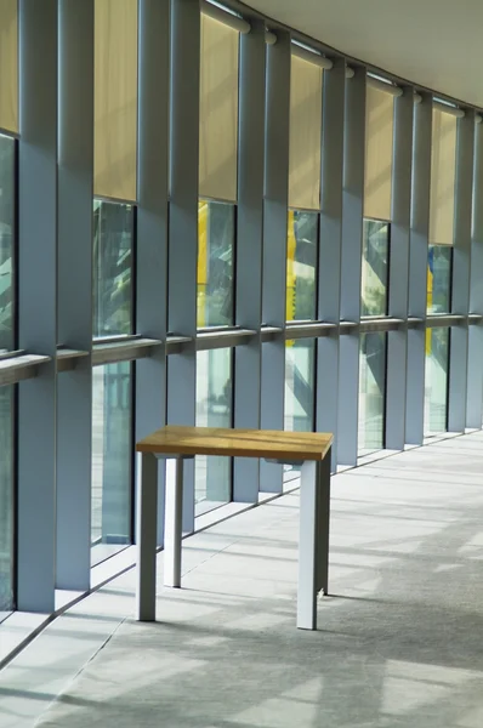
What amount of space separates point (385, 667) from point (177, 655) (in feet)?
3.35

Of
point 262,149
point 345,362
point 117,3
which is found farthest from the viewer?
point 345,362

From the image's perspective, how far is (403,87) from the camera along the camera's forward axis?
12.0m

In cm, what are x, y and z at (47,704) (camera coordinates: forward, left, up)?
(467, 84, -147)

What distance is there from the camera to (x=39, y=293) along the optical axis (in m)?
5.69

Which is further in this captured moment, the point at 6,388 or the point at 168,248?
the point at 168,248

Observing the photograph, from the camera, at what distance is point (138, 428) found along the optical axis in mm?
7539

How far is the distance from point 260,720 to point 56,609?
179 cm

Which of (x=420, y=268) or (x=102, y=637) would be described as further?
(x=420, y=268)

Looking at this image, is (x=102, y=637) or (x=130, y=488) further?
(x=130, y=488)

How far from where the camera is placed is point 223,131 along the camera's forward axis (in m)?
8.68

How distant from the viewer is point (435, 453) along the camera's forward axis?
12.2 metres

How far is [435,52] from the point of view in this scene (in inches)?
400

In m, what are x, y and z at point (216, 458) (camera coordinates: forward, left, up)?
(8.98, 0.21, -0.78)

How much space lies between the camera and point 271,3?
841 centimetres

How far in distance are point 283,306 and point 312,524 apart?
13.3 feet

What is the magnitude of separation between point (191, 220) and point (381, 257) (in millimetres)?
4816

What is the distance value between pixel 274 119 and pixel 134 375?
304 cm

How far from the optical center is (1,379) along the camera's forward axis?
515cm

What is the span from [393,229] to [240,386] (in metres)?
3.92

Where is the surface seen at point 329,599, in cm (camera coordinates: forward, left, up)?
(643, -52, -141)

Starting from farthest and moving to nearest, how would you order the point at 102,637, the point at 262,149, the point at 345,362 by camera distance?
the point at 345,362, the point at 262,149, the point at 102,637

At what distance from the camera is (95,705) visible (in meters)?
4.68
